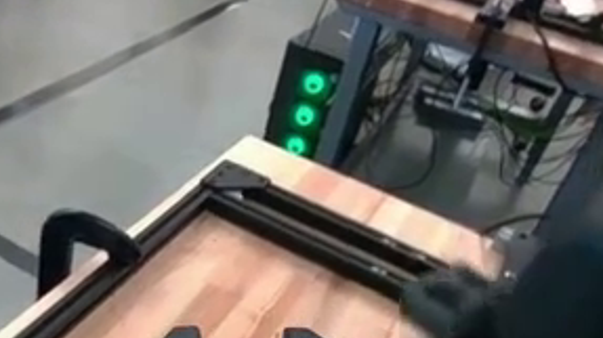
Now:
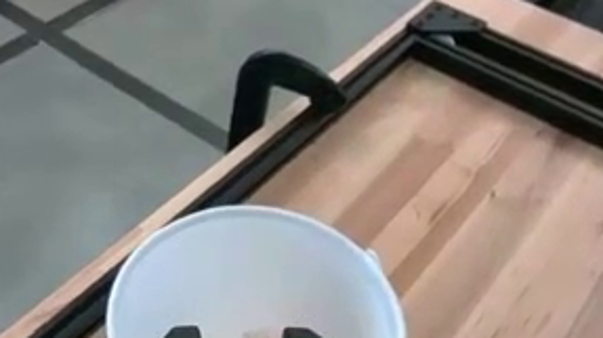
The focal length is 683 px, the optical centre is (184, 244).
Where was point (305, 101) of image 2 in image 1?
[104, 256]
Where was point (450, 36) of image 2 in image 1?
[239, 192]
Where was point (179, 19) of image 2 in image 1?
[20, 163]
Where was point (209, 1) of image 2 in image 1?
[49, 145]
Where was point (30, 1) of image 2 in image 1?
out of view
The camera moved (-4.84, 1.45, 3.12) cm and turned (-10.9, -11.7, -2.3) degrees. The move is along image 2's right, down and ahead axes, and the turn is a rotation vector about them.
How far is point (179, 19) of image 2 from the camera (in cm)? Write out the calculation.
In image 1: (20, 163)
Lens distortion: small
With the camera's turn undone = (20, 163) rotated by (10.9, 11.7, 2.3) degrees = (165, 26)
Shift in x = 165 - 179 = -14 px
Pixels from centre = 165 - 184 = -19 px
Depth = (focal length · move right - pixels from centre · move ahead) / shift = (683 · (-4.84) - (-19) · 3.12) / (-14) = (-3305.72 - (-59.28)) / (-14) = -3246.44 / (-14) = 231.9 cm
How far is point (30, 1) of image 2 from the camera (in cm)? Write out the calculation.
In image 1: out of view, so can't triangulate
Depth by eye ≈ 233.1 cm
